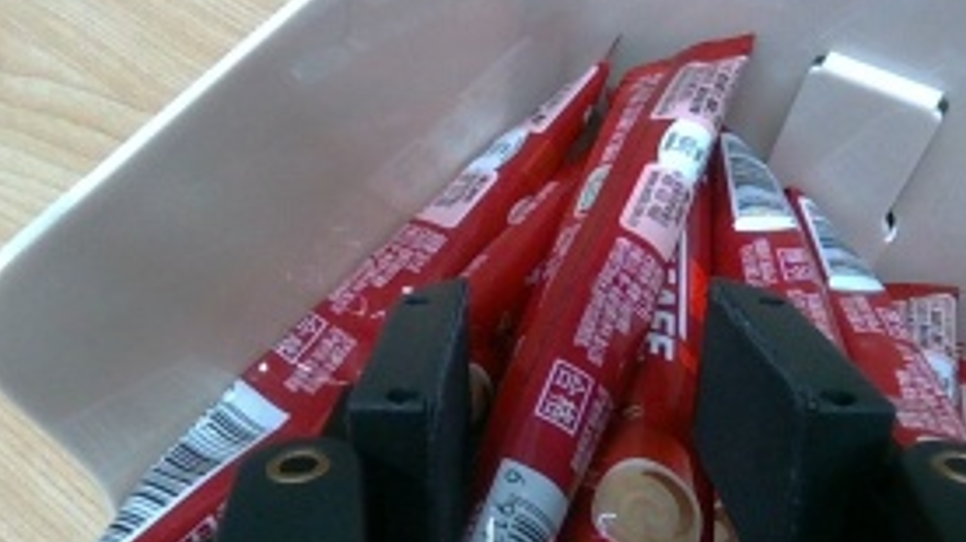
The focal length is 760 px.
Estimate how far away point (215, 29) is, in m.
0.27
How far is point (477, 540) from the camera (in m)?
0.07
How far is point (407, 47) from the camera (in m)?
0.12
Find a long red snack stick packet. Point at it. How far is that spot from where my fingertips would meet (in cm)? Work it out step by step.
Where the fingertips would meet: at (570, 355), depth ≈ 11.2 cm
Long red snack stick packet: at (575, 351), depth ≈ 8.5 cm
Forward = object depth − fingertip depth = 8.5 − 11.2 = -2.7 cm
Right of the fingertips ≈ -0.1 cm
Down from the fingertips ≈ -0.2 cm
Total distance = √(forward² + right² + down²) = √((-2.7)² + (-0.1)² + (-0.2)²) = 2.7 cm
